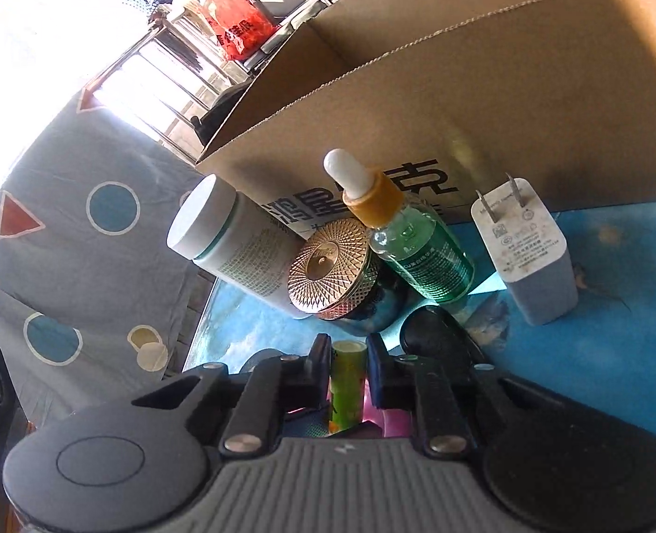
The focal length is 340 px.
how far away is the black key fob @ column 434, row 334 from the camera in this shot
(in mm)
approx. 156 mm

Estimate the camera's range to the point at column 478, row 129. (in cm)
approx. 12.5 cm

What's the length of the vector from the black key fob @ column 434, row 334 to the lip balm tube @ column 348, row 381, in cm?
approx. 5.9 cm

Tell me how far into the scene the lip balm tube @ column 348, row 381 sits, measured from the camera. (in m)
approx. 0.116 m

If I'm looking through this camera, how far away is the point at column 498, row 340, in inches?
approx. 5.8 in

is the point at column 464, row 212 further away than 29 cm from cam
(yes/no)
no

